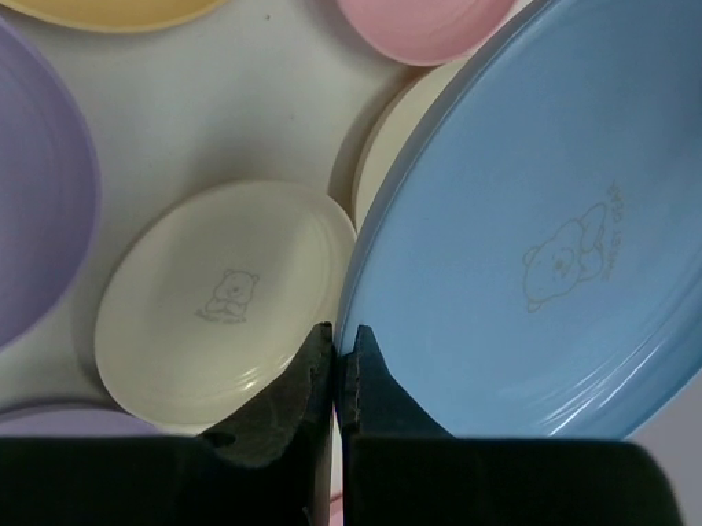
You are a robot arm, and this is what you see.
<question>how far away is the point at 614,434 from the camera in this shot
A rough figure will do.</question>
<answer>I'd say 22 cm.</answer>
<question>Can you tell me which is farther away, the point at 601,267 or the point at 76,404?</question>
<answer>The point at 76,404.</answer>
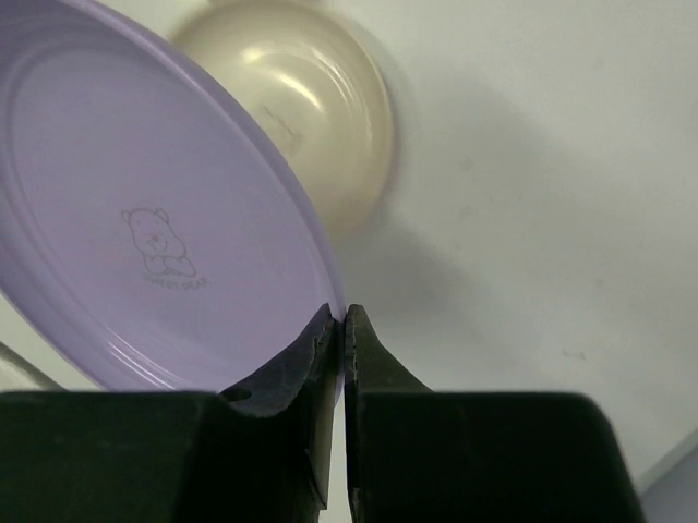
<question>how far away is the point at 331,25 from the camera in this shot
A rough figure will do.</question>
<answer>I'd say 30 cm.</answer>
